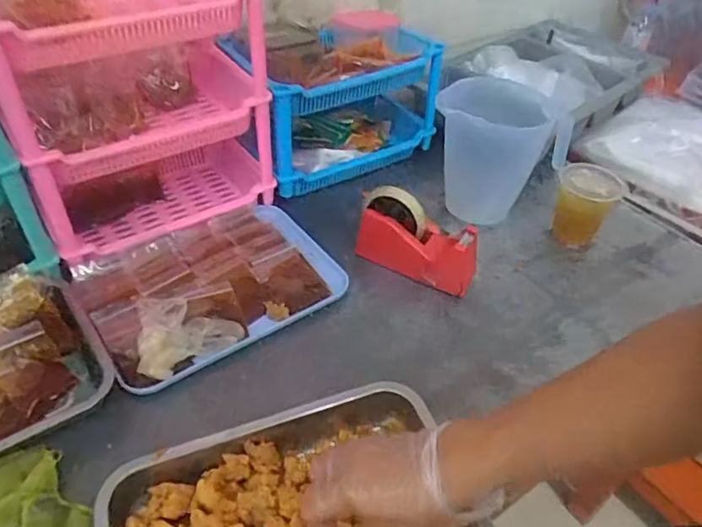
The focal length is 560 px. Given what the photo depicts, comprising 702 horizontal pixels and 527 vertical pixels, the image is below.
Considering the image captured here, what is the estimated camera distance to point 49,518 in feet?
1.580

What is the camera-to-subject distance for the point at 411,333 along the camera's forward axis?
2.268 ft

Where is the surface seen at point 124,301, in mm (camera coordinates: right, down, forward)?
(-272, 45, 671)

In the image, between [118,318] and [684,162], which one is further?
[684,162]

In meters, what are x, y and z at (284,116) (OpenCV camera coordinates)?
(-0.091, -0.200, 0.761)

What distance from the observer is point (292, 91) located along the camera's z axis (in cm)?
74.1

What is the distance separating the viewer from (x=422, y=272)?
74.7 centimetres

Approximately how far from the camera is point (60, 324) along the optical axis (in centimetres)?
65.0

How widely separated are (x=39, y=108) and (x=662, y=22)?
1160mm

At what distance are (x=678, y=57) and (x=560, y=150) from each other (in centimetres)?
50.2

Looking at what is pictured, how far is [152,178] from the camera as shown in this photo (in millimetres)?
871

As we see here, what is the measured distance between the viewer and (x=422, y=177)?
0.950 m

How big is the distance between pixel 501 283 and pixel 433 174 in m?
0.271

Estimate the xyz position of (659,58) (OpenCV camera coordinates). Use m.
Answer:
(0.634, -0.422, 1.151)

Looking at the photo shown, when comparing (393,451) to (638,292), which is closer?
(393,451)

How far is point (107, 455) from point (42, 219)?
0.282 meters

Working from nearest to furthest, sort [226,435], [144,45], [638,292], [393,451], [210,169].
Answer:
[393,451], [226,435], [144,45], [638,292], [210,169]

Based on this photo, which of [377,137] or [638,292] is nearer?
[638,292]

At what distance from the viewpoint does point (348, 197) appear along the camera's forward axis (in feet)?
2.887

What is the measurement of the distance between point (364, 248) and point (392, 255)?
0.044 meters

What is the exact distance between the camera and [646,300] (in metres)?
0.757

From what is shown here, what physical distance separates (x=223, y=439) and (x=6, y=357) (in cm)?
26.8

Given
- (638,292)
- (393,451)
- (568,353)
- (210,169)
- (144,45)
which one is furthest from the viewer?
(210,169)
